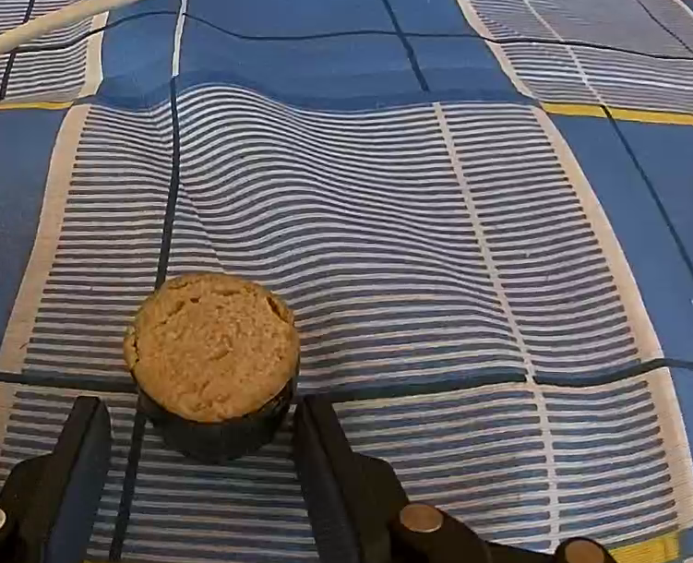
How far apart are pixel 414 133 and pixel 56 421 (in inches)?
5.47

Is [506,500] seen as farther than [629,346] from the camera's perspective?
No

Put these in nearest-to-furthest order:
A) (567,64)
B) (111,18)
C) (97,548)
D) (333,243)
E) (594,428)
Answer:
(97,548)
(594,428)
(333,243)
(111,18)
(567,64)

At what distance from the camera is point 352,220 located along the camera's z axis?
0.520ft

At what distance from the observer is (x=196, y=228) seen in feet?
0.504

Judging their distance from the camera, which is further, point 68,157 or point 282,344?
point 68,157

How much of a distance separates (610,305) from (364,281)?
0.072 m

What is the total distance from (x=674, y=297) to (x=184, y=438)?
14.4 centimetres

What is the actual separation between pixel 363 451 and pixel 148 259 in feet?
0.252

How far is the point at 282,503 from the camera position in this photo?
0.113 m

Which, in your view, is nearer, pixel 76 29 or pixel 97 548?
pixel 97 548

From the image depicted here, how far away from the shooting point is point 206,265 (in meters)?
0.147

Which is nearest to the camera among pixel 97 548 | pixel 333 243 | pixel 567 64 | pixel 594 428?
pixel 97 548

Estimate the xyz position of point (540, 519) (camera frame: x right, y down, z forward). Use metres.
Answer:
(0.045, 0.051, 0.113)

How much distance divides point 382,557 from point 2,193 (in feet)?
0.494

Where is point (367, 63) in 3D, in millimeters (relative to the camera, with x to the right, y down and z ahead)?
(11, -82, 207)

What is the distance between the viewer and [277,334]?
0.367 ft

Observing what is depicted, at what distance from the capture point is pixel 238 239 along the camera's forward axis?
152mm

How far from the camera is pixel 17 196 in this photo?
0.151 metres

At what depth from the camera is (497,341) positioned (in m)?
0.140

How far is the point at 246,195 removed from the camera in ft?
0.526

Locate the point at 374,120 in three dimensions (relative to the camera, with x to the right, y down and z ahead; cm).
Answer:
(1.1, -5.4, 18.7)

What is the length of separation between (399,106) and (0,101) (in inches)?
6.03
